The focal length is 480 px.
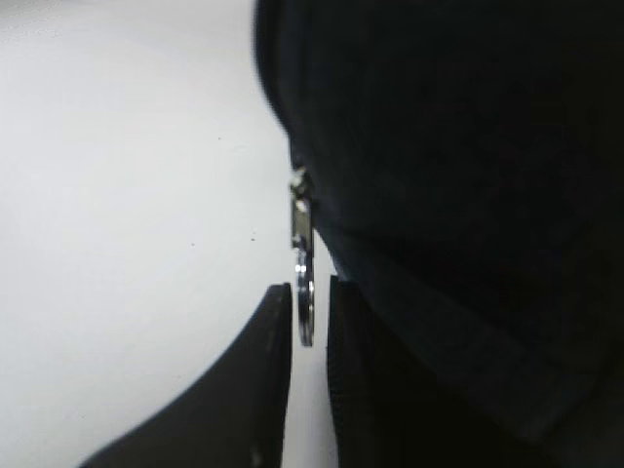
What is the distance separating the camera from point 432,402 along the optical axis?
0.07 meters

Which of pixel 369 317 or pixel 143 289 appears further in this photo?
pixel 143 289

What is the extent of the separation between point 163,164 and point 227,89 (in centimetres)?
6.0

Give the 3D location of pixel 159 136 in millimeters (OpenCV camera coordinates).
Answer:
(-79, -40, 244)

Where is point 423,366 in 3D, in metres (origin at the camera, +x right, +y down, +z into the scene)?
(0.018, 0.025, 0.080)

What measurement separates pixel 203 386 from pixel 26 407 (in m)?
0.12

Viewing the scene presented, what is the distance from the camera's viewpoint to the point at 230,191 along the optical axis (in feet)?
0.71

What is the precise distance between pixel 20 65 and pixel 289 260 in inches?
9.20

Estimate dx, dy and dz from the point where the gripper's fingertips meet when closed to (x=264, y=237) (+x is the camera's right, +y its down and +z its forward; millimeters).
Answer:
(-19, -17, 77)

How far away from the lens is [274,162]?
22.4cm

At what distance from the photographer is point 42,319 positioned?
18.3 cm

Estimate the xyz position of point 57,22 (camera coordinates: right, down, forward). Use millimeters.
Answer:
(-176, -132, 331)

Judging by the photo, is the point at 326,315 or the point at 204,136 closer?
the point at 326,315

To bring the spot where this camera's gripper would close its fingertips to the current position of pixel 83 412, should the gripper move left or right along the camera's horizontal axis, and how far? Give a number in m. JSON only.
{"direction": "left", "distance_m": 0.075}

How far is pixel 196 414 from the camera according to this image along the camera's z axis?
6.7cm

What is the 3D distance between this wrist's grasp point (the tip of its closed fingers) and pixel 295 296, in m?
0.06

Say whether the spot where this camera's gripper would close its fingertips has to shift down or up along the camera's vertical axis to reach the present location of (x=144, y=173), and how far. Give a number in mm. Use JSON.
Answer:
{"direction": "up", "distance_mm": 46}

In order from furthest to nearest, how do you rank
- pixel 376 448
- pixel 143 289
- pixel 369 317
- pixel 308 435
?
pixel 143 289, pixel 308 435, pixel 369 317, pixel 376 448

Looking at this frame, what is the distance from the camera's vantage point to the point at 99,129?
0.829 feet

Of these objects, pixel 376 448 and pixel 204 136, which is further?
pixel 204 136

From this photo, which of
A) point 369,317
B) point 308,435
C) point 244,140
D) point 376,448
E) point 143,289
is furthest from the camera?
point 244,140

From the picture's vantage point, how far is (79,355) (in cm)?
17.2

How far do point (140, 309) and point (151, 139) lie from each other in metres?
0.10

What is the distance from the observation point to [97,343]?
175 mm

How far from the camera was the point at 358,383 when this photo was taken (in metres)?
0.08

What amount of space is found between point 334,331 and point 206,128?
16.8 centimetres
